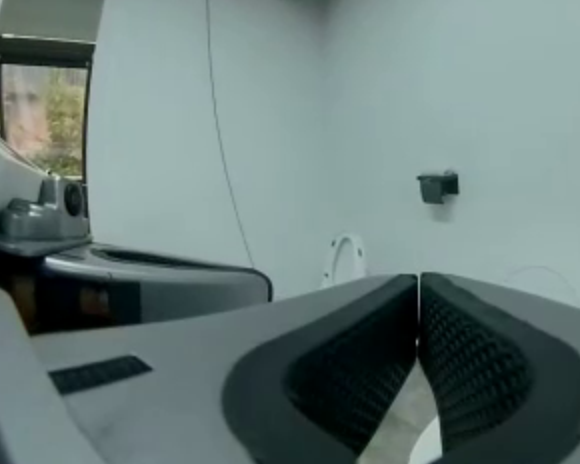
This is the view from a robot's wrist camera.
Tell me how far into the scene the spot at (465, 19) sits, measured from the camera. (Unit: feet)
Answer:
About 3.1 feet
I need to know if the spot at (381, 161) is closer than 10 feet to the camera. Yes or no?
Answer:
Yes
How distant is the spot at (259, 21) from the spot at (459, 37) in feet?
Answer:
About 4.7 feet
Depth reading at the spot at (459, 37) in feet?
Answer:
About 3.3 feet
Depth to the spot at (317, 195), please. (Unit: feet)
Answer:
About 7.3 feet
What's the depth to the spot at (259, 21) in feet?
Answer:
About 6.1 feet
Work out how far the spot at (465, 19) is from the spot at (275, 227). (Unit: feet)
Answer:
About 5.6 feet
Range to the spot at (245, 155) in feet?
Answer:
About 6.6 feet
